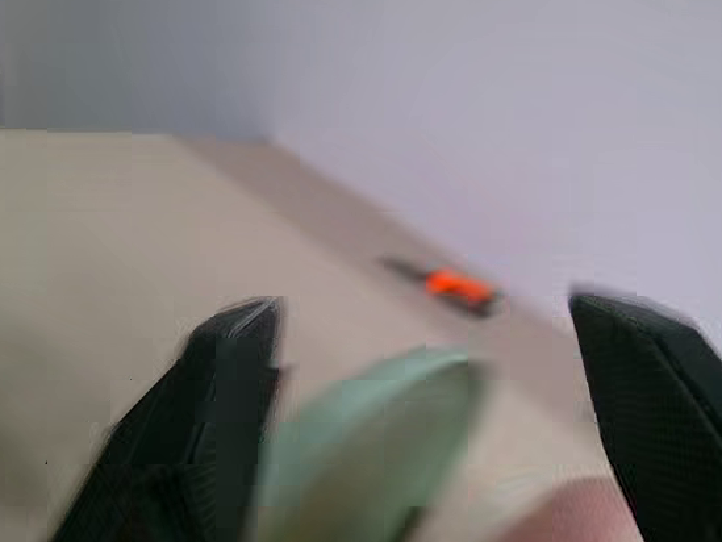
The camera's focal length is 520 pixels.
What is the depth value of point (658,540)? (Unit: inches) A rough figure will do.
3
Point (658,540) and point (655,361): distance? (Unit: inches) A rough figure will do.
1
For this image, determine the depth of point (629,322). (Unit: inches) A rough figure will do.
3
From where the camera sits, does point (200,395) lie nearer than point (572,304)? Yes or no?
Yes
